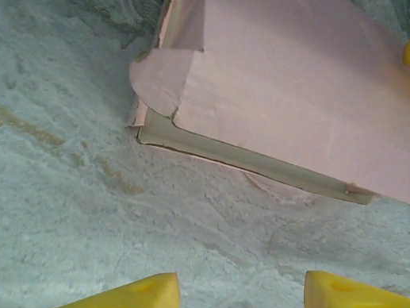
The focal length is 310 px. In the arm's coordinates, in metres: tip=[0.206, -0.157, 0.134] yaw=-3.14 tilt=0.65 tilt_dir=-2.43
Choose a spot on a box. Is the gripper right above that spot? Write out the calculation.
Box: pixel (312, 101)
Spot straight below the gripper: (143, 219)
Offset right in the picture ≈ 0.051 m
Offset up in the picture ≈ 0.064 m
Picture right, in the arm's axes = (cos(yaw), sin(yaw)) = (cos(-3.14), sin(-3.14)) = (-1.000, -0.002)
Picture up, in the arm's axes = (-sin(yaw), cos(yaw)) = (0.002, -1.000)
Move = offset right · picture right + offset up · picture up = 0.051 · (-1.000, -0.002) + 0.064 · (0.002, -1.000) = (-0.051, -0.064) m
Target = tip + move = (0.206, -0.157) + (-0.051, -0.064) = (0.155, -0.221) m
Length of the move = √((-0.051)² + (-0.064)²) = 0.082 m
Lined up (within 0.02 m)? 0.082 ≥ 0.02, so no
